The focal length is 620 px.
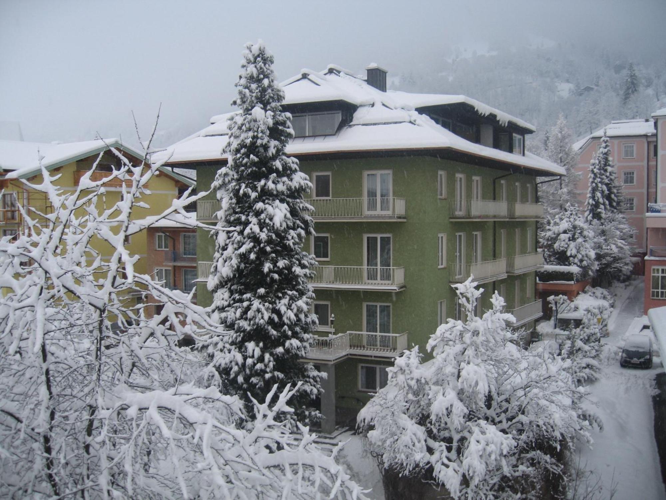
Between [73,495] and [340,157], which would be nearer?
[73,495]

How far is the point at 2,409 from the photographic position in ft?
15.6

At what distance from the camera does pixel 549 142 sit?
201ft

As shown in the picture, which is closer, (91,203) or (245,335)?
(91,203)

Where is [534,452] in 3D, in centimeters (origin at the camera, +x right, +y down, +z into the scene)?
(513, 514, 1582)

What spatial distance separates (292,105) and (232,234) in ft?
29.0

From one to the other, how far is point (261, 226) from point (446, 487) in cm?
886

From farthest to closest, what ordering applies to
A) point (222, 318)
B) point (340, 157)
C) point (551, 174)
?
point (551, 174)
point (340, 157)
point (222, 318)

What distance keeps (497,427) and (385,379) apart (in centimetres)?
925

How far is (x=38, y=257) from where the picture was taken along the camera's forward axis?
15.7 ft

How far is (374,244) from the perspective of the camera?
25.1 m

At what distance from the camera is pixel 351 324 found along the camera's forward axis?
25.3 meters

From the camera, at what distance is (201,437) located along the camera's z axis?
4.69 m

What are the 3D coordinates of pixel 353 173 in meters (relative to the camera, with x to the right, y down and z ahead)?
(0.84, -3.06, 25.00)

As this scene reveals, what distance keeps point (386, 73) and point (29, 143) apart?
21.6 metres

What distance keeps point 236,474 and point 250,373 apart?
1382 centimetres

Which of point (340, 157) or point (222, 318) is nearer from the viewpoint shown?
point (222, 318)

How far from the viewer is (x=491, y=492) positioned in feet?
48.4

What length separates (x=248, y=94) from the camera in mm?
18703

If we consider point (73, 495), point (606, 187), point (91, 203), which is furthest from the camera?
point (606, 187)

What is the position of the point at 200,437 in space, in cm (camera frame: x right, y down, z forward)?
(-101, 142, 472)

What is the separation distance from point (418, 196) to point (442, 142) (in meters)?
2.40

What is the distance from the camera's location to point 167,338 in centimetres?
579
